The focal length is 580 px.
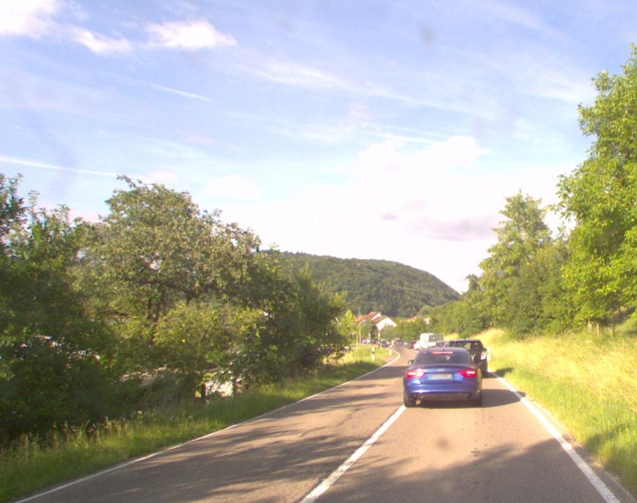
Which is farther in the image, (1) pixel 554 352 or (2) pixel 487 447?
(1) pixel 554 352

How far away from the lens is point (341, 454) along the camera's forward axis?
312 inches

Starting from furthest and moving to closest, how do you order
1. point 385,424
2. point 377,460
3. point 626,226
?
point 626,226 → point 385,424 → point 377,460

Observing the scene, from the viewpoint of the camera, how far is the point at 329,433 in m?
9.78

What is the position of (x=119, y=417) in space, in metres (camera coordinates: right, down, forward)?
(-3.43, 3.05, 11.87)

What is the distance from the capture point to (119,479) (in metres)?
7.37

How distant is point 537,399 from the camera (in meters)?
13.5

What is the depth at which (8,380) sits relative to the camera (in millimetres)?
9781

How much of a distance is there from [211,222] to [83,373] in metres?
11.1

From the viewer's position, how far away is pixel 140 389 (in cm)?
1307

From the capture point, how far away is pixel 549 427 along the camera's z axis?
9149mm

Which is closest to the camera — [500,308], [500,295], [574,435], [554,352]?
[574,435]

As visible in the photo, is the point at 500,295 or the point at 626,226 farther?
the point at 500,295

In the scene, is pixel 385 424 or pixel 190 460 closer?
pixel 190 460

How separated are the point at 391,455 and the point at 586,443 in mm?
2752

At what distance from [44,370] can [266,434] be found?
3.46m

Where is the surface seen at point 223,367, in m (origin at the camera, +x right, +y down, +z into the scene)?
(-3.02, 4.00, 21.69)

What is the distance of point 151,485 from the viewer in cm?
690

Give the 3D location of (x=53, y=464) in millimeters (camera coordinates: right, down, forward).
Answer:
(-3064, 2606, 8053)

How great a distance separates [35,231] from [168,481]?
5825mm

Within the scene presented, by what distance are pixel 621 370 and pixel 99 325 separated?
10446mm

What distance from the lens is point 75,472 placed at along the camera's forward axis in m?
7.92

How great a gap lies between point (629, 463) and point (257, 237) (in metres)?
17.5
